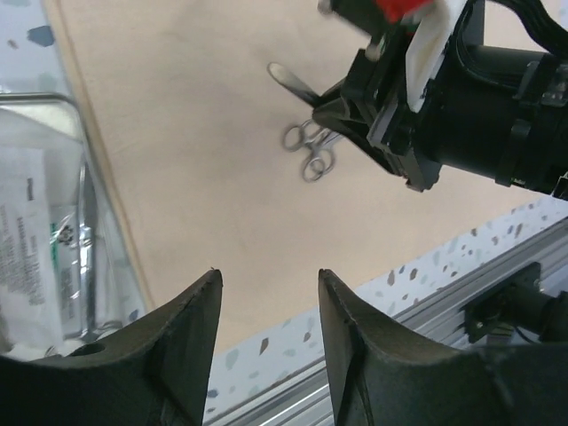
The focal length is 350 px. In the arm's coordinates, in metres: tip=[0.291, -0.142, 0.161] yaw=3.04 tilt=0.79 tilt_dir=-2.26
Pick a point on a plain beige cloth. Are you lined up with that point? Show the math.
Plain beige cloth: pixel (188, 108)
Going straight down, the gripper lands at: (185, 211)
Gap right in the picture ≈ 0.006 m
Gap up in the picture ≈ 0.078 m
Picture right, in the arm's axes = (cos(yaw), sin(yaw)) = (cos(3.04), sin(3.04)) = (-0.995, 0.101)
Picture up, in the arm's axes = (-sin(yaw), cos(yaw)) = (-0.101, -0.995)
Move = gap right × picture right + gap up × picture up = 0.006 × (-0.995, 0.101) + 0.078 × (-0.101, -0.995) = (-0.014, -0.077) m
New position = tip + move = (0.291, -0.142) + (-0.014, -0.077) = (0.277, -0.219) m
Length of the move = √((-0.014)² + (-0.077)²) = 0.078 m
Lined up (within 0.02 m)? 0.078 ≥ 0.02, so no
